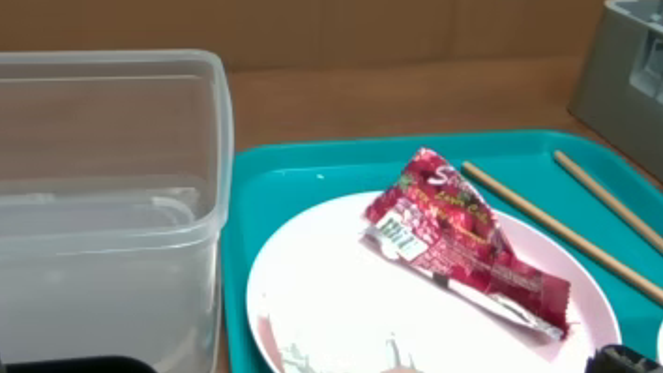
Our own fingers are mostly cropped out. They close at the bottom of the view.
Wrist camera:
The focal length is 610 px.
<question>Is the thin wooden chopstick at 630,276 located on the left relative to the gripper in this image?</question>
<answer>no</answer>
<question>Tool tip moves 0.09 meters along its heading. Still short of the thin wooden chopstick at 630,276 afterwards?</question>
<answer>yes</answer>
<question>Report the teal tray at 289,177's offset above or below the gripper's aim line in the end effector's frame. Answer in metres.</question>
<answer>down 0.138 meters</answer>
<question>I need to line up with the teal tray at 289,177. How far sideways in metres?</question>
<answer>left 0.006 meters</answer>
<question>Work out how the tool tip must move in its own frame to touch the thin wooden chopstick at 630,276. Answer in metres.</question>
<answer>right 0.195 meters, down 0.149 meters, forward 0.217 meters</answer>
